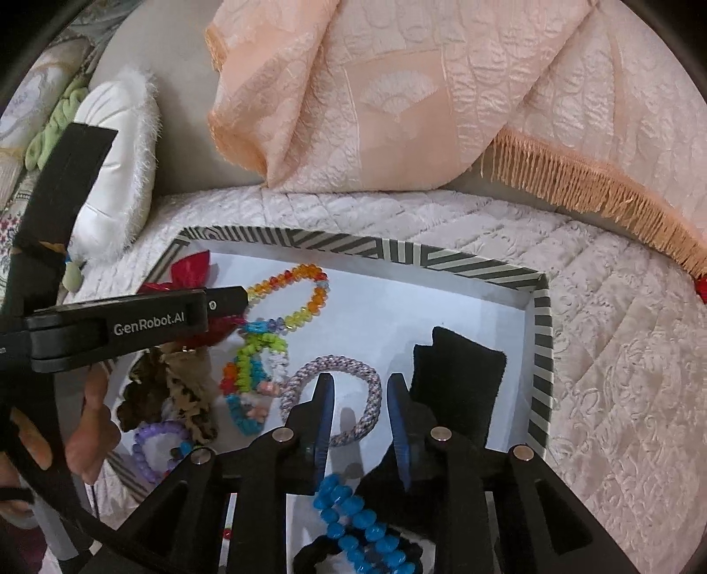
<question>From the camera, how far is pixel (255, 228) (inches)? Roughly is fine. Return JSON.</question>
<answer>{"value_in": 8}</answer>
<question>From the camera, how far is pixel (167, 130) (inches)? Roughly is fine. Return JSON.</question>
<answer>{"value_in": 12}</answer>
<question>From the camera, how far is pixel (578, 423) (inches)? Roughly is fine. Return JSON.</question>
<answer>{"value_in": 5}</answer>
<question>From the camera, how far is pixel (173, 442) (inches)? Roughly is fine. Return JSON.</question>
<answer>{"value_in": 6}</answer>
<question>From the camera, how far is pixel (169, 236) (inches)? Roughly is fine. Return JSON.</question>
<answer>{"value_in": 13}</answer>
<question>From the camera, how far is pixel (287, 410) (inches)? Roughly is fine. Return JSON.</question>
<answer>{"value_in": 6}</answer>
<question>Between pixel (578, 423) and pixel (169, 236), what's the distance (inches)? Roughly is fine. Return JSON.</question>
<answer>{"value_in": 19}</answer>
